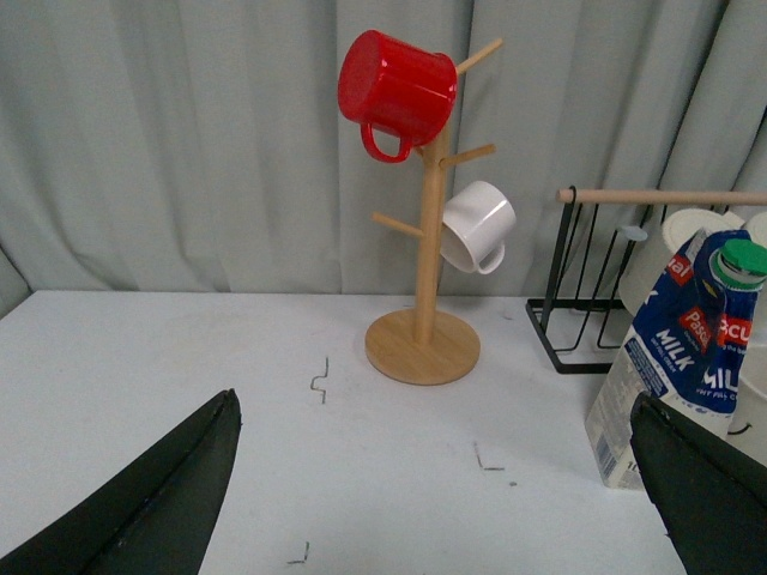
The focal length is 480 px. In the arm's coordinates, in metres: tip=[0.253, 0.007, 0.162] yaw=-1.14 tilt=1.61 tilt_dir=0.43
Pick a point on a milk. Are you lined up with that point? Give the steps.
Milk: at (671, 361)
Going straight down, the gripper lands: below the image
Gap right in the image ≈ 0.199 m
Gap up in the image ≈ 0.194 m
Image right, in the arm's axes = (cos(yaw), sin(yaw)) = (cos(-1.14), sin(-1.14)) = (0.418, -0.909)
Image up, in the arm's axes = (-sin(yaw), cos(yaw)) = (0.909, 0.418)
Move = gap right × image right + gap up × image up = 0.199 × (0.418, -0.909) + 0.194 × (0.909, 0.418) = (0.260, -0.100) m
Goal = tip + move = (0.253, 0.007) + (0.260, -0.100) = (0.513, -0.093) m
Length of the move = √(0.260² + (-0.100)²) = 0.279 m
Lined up (within 0.02 m)? 0.279 ≥ 0.02, so no
